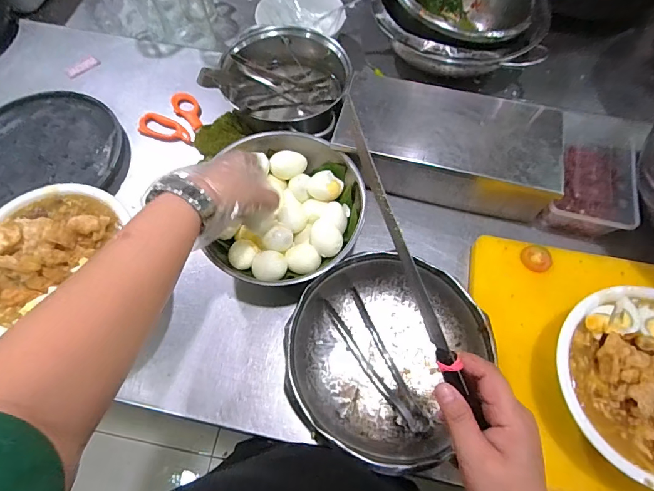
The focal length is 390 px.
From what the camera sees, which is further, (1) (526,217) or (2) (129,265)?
(1) (526,217)

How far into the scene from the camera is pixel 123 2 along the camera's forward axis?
0.87m

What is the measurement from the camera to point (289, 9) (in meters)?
0.82

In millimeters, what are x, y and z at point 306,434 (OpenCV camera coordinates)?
(-24, 225, 463)

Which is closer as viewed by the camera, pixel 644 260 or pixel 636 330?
pixel 636 330

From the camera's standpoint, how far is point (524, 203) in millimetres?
539

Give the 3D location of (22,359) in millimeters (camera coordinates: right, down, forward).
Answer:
(-207, 78, 265)

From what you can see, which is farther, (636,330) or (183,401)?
(183,401)

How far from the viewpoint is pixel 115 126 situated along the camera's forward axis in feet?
2.10

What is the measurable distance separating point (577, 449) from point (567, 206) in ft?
1.06

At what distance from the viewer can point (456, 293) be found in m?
0.47

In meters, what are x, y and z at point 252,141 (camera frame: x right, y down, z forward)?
(-0.106, -0.148, 0.557)

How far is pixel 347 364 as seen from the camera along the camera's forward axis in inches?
19.54

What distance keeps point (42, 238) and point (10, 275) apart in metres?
0.07

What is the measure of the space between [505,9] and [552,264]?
57.4 centimetres

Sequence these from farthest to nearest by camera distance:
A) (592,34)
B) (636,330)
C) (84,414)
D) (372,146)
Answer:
(592,34) → (372,146) → (636,330) → (84,414)

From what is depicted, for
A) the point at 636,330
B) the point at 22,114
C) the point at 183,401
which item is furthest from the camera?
the point at 22,114

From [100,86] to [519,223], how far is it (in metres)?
0.74

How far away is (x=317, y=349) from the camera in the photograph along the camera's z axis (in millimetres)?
491

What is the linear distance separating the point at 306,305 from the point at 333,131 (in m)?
0.25

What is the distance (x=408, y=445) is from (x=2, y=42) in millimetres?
1003

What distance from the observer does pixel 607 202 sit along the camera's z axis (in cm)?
55.7

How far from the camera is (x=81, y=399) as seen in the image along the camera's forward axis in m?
0.29
